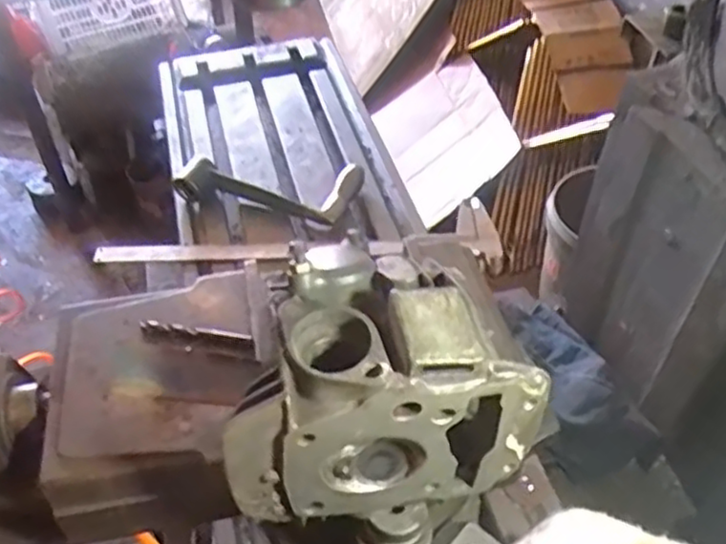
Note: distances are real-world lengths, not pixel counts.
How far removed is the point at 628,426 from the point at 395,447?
0.419 meters

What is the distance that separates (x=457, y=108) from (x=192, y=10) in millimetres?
976

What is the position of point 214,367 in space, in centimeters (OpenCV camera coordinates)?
(-8.4, 5.4, 38.9)

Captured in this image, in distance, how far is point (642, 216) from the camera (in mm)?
650

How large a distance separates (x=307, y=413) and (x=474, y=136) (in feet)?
5.577

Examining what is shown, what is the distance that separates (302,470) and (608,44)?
5.589ft

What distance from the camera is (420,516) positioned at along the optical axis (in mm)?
393

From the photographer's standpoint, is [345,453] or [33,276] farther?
[33,276]

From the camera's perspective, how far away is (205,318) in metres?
0.453

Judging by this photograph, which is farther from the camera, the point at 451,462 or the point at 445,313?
the point at 451,462

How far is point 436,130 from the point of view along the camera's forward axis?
77.58 inches

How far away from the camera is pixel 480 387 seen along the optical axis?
309 millimetres

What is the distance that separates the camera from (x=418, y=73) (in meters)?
2.018

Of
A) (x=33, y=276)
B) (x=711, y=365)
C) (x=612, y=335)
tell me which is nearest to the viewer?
(x=711, y=365)

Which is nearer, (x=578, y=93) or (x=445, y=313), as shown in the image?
(x=445, y=313)

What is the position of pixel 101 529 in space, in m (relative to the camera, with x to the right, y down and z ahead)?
(-0.155, 0.153, 0.404)

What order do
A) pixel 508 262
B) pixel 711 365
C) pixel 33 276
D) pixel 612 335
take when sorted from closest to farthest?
pixel 711 365 < pixel 612 335 < pixel 33 276 < pixel 508 262

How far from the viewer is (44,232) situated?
5.748ft

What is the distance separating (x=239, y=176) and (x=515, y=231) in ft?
4.007

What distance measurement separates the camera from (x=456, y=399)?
0.311 m

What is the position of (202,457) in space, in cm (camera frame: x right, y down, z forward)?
(-8.9, 10.4, 38.4)

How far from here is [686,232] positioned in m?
0.596

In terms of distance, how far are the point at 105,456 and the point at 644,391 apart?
52.7 centimetres
